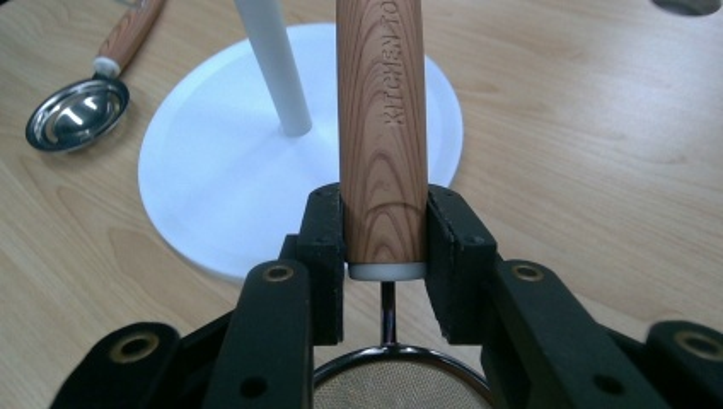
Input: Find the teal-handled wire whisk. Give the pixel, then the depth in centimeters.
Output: Not in frame.
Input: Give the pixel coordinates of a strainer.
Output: [381, 120]
